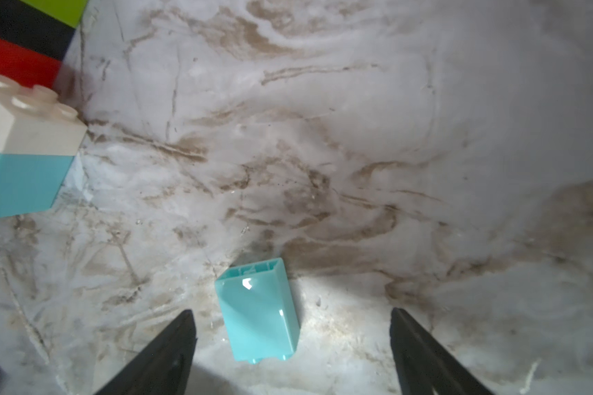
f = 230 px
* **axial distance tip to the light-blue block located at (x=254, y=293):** 1.3 centimeters
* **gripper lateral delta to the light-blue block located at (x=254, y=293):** left by 1.9 centimeters
